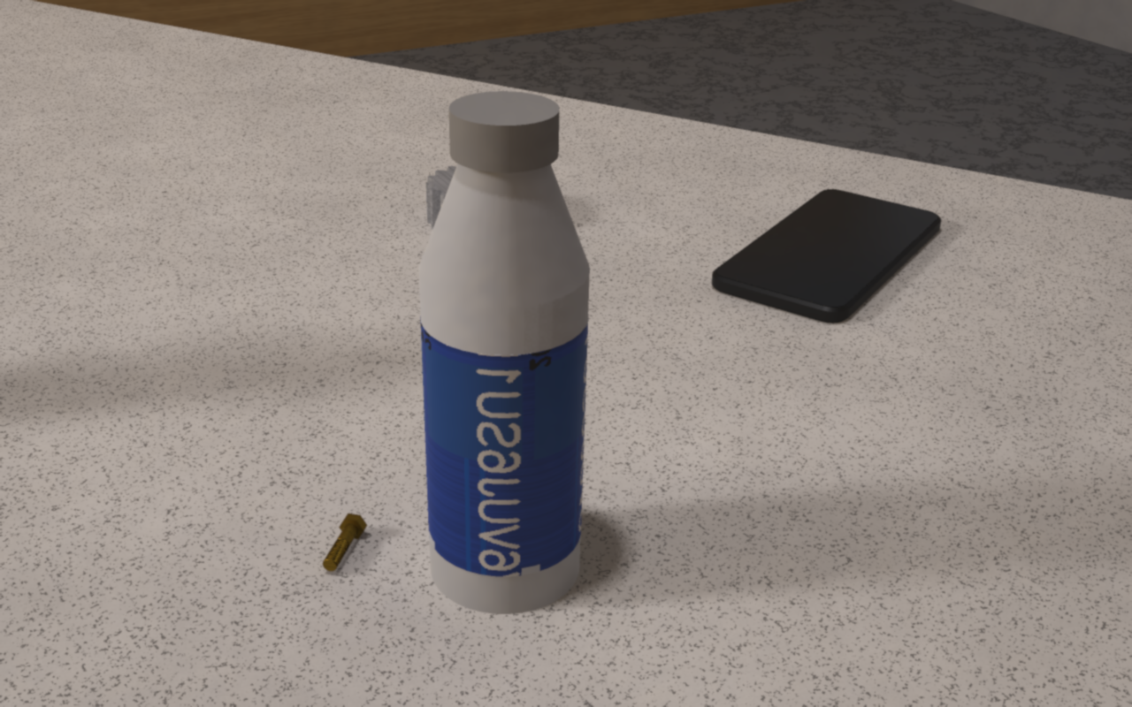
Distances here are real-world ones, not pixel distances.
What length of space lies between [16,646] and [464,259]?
0.595ft

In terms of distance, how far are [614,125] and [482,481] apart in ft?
1.592

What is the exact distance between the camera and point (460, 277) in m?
0.341

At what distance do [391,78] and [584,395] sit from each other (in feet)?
1.882

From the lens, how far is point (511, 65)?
3.505m

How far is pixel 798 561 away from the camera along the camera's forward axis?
418 millimetres

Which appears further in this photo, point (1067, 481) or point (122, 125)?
point (122, 125)

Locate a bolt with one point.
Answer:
[344, 540]

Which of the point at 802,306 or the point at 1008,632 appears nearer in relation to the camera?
the point at 1008,632

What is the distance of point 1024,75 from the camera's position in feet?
11.591

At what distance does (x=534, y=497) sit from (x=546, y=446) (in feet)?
0.058

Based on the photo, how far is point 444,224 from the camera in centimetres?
34.5

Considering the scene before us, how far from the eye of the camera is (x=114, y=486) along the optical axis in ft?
1.467

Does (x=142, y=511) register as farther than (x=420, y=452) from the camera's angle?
No

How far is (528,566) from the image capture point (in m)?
0.384

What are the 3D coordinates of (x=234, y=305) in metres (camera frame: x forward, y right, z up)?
(0.574, -0.152, 0.022)

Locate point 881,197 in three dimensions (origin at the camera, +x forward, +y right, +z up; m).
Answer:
(0.710, 0.180, 0.089)

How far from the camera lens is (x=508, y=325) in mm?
342
